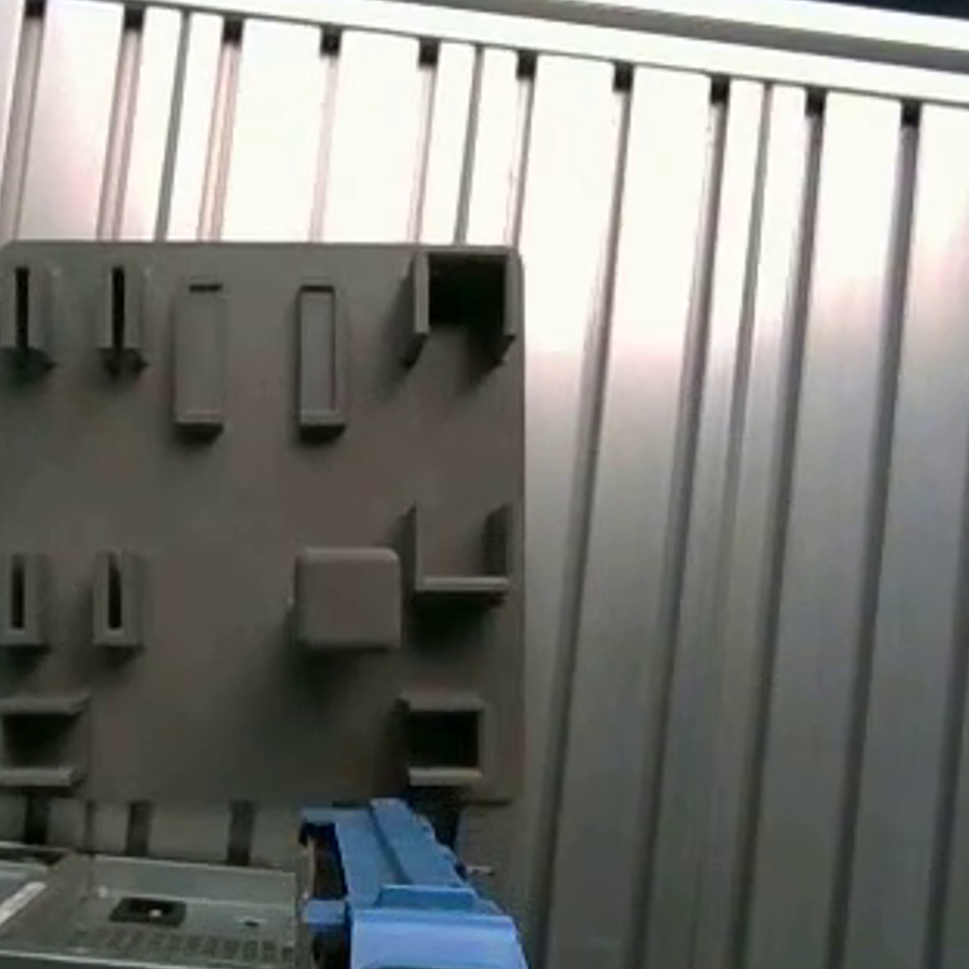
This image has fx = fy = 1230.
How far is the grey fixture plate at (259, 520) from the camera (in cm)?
47.8
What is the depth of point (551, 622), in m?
0.485
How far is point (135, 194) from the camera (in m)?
0.485
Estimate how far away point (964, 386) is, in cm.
49.3
